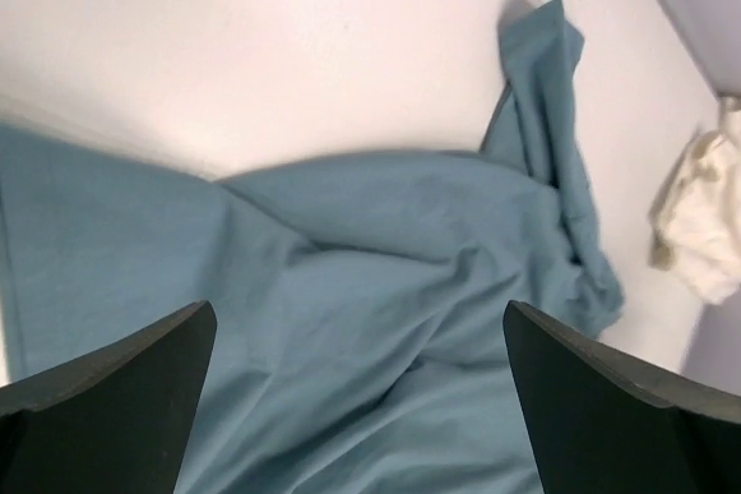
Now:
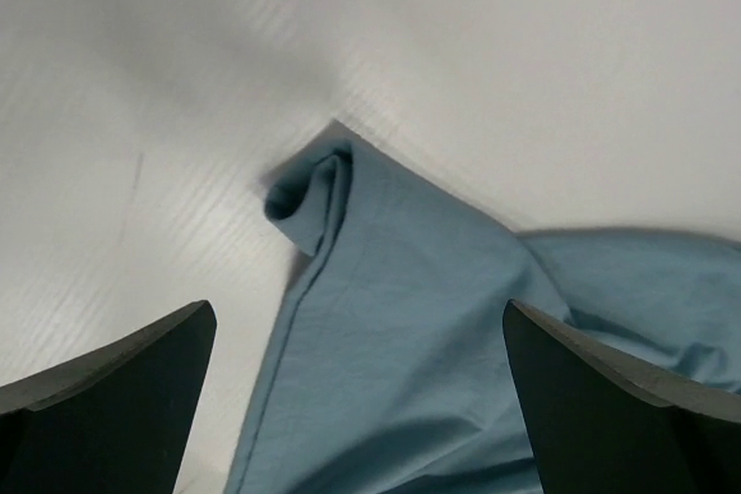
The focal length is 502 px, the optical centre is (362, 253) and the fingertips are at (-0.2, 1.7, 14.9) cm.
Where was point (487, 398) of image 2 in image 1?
[254, 335]
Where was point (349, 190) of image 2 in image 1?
out of view
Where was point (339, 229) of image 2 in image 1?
[4, 197]
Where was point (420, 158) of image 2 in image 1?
[72, 131]
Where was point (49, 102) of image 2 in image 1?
out of view
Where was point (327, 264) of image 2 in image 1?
[10, 236]
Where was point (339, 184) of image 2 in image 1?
out of view
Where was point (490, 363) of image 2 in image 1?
[238, 299]
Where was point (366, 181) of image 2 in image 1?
[15, 154]
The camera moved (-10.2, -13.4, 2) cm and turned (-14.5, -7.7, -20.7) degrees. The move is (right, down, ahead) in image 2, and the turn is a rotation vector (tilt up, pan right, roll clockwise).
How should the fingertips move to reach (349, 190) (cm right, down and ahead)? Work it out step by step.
Match in image 1: out of view, so can't triangulate
Depth ≈ 21.8 cm
Right of the camera = (x − centre x) × depth ÷ focal length = (349 − 362) × 21.8 ÷ 502 = -0.6 cm
Down from the camera = (y − centre y) × depth ÷ focal length = (190 − 253) × 21.8 ÷ 502 = -2.7 cm
Offset = (right, down, depth) − fingertips = (-0.6, -2.7, 21.8) − (-0.2, 1.7, 14.9) = (-0.4, -4.4, 6.9) cm
Between the fingers? no
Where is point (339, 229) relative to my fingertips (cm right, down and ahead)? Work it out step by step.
Match in image 1: (4, 197)
Lens distortion: small
Without the rotation = (4, 197) rotated by (14.5, 7.7, 20.7) degrees = (134, -42)
Shift in y = -42 − 229 = -271 px
Pixels from centre = -42 − 253 = -295 px
Depth = (focal length × move down − pixels from centre × move ahead) ÷ shift = (502 × (-13.4) − (-295) × 2) ÷ (-271) = (-6726.8 − (-590)) ÷ (-271) = -6136.8 ÷ (-271) = 22.6 cm
Right of the camera = (x − centre x) × depth ÷ focal length = (339 − 362) × 22.6 ÷ 502 = -1.0 cm
Down from the camera = (y − centre y) × depth ÷ focal length = (229 − 253) × 22.6 ÷ 502 = -1.1 cm
Offset = (right, down, depth) − fingertips = (-1.0, -1.1, 22.6) − (-0.2, 1.7, 14.9) = (-0.8, -2.8, 7.7) cm
Between the fingers? no
